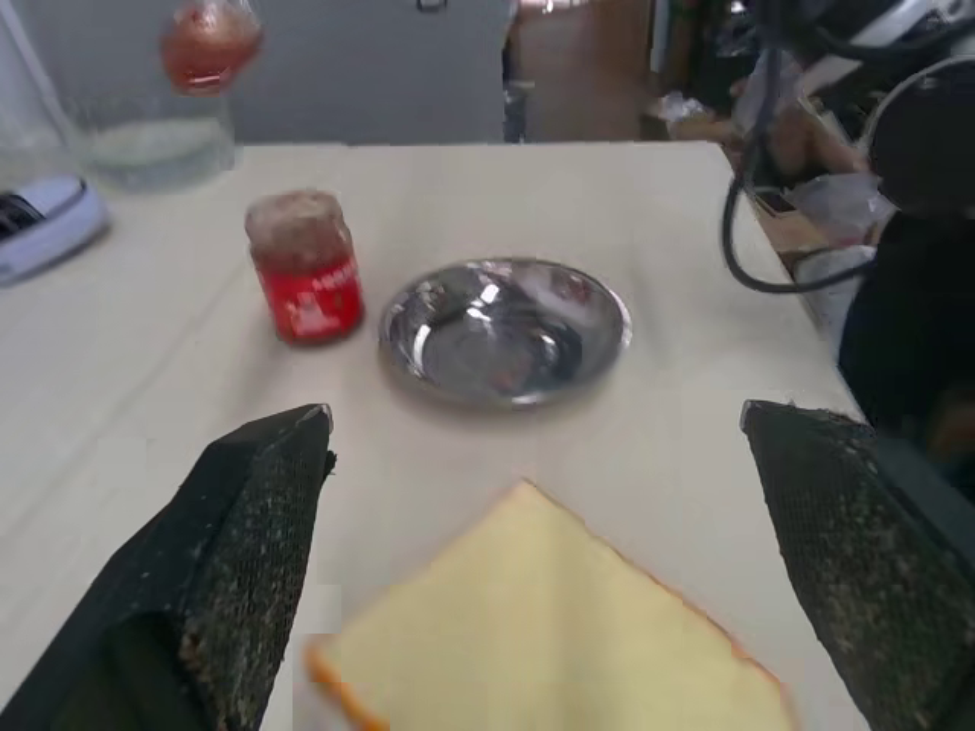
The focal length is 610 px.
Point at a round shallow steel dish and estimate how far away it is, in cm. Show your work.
Position in the image: (506, 334)
Opposite edges: (380, 333), (629, 333)
Apparent size = 629 - 380 = 249 px
Real size ≈ 13.5 cm
Distance from the camera = focal length * real size / apparent size = 610 * 13.5 / 249 = 33.1 cm
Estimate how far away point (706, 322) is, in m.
0.37
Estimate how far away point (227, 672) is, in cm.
6.2
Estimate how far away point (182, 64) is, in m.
0.19
